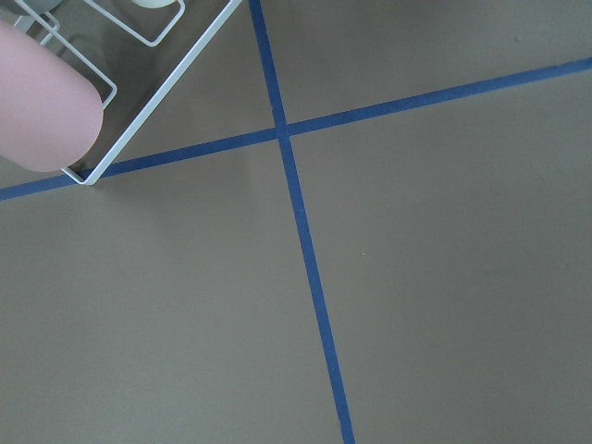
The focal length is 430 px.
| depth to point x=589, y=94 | 35 cm |
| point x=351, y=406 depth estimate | 37 cm |
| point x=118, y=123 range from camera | 37 cm |
